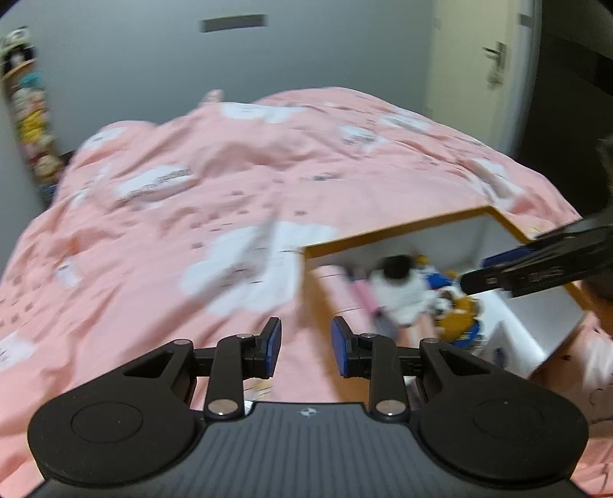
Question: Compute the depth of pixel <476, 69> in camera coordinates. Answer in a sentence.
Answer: From the lens, pixel <476, 69> is about 62.7 in away.

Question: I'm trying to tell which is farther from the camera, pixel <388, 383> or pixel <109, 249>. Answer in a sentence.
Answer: Of pixel <388, 383> and pixel <109, 249>, the more remote from the camera is pixel <109, 249>.

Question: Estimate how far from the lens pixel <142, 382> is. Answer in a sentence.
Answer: The range from the camera to pixel <142, 382> is 2.5 in.

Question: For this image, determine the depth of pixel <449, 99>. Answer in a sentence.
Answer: In this image, the depth of pixel <449, 99> is roughly 78.9 in.

